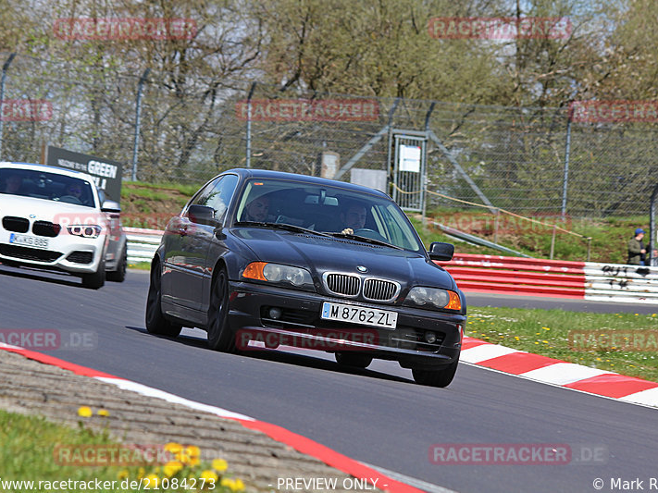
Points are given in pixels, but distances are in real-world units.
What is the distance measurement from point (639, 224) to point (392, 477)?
28.8 meters

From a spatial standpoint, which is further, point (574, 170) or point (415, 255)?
point (574, 170)

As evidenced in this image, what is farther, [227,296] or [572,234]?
[572,234]

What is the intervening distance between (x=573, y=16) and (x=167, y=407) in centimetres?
3323

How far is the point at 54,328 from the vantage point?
8763mm

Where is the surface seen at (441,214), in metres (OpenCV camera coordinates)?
(3.26, -0.94, 31.50)

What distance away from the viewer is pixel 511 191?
3040 centimetres

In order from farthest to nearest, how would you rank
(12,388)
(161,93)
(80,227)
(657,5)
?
1. (657,5)
2. (161,93)
3. (80,227)
4. (12,388)

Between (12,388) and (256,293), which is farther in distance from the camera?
(256,293)

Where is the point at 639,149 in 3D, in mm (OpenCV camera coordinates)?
(8491, -2662, 29870)

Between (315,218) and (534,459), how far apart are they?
3616 mm

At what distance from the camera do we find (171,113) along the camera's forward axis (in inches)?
1101

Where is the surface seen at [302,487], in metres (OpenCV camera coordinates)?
(-0.10, 0.90, 4.04)

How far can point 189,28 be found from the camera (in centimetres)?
3474

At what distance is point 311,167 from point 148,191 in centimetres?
439

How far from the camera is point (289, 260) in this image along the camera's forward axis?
781cm

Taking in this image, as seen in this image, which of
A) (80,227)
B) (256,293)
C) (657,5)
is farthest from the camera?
(657,5)

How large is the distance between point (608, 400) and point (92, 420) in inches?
237

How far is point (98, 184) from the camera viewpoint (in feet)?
80.6

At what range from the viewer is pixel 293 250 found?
26.1 feet

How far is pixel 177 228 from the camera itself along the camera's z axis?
9.94 m

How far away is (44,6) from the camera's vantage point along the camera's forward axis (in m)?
34.4

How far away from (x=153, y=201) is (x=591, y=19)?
16.5 m
